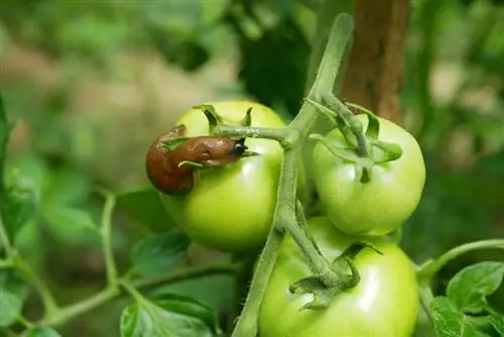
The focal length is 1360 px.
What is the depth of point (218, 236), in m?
0.553
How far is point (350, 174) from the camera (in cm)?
52.4
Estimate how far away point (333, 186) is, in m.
0.528
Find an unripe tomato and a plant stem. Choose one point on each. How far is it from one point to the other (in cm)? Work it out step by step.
Unripe tomato: at (232, 186), depth ≈ 54.2 cm
Plant stem: at (138, 285), depth ≈ 65.0 cm
Gap across the image ≈ 6.7 cm
Depth gap = 65.0 − 54.2 = 10.8 cm
Total distance = √(gap across the image² + depth gap²) = √(6.7² + 10.8²) = 12.7 cm
